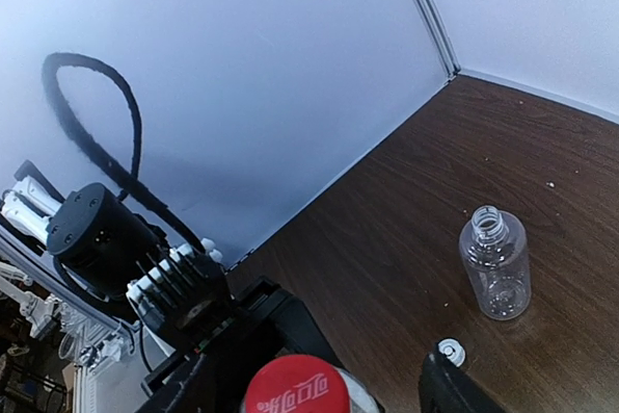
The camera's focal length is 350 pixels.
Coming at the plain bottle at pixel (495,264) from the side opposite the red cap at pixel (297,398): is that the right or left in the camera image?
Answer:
right
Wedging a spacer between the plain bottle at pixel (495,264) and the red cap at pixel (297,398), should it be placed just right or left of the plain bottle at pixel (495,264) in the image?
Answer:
left
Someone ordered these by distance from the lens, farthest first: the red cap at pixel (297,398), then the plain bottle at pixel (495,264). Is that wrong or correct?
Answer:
wrong
